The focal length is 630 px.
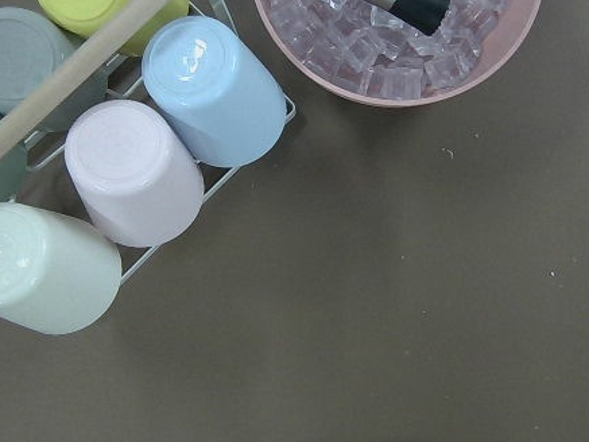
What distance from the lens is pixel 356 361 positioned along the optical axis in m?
0.489

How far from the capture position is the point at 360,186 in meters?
0.498

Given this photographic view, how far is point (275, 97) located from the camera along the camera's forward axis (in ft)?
1.297

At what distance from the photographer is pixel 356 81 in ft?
1.479

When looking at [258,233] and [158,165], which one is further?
[258,233]

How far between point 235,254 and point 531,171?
24.6 cm

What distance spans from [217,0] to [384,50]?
0.428ft

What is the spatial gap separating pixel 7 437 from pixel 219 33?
354 mm

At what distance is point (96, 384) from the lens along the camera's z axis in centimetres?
49.7

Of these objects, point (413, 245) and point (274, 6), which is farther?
point (413, 245)

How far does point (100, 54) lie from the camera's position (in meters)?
0.335

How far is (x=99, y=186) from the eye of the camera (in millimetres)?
340

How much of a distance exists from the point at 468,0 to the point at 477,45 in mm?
33

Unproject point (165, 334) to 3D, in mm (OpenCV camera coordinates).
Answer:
(-99, 88, 497)

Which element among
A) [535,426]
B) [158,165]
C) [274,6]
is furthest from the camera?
[535,426]

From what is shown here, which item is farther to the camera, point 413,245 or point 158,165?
point 413,245

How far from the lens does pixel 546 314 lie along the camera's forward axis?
1.592ft

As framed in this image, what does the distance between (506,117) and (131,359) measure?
13.84 inches

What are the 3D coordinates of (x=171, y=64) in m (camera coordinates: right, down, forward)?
(-0.067, -0.086, 0.344)

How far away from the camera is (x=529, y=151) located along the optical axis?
0.493 m

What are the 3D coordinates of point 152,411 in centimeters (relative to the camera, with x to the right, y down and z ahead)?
(-10.7, 14.5, 49.4)

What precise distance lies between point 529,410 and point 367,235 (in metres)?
0.184

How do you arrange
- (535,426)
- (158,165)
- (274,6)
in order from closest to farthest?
(158,165) < (274,6) < (535,426)
